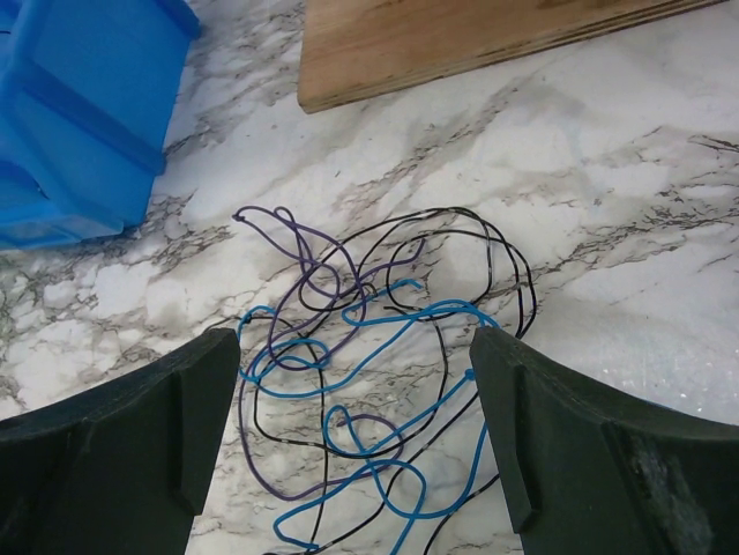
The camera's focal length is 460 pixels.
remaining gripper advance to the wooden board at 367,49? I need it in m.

0.21 m

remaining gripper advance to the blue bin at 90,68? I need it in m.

0.22 m

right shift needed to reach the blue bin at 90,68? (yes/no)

no

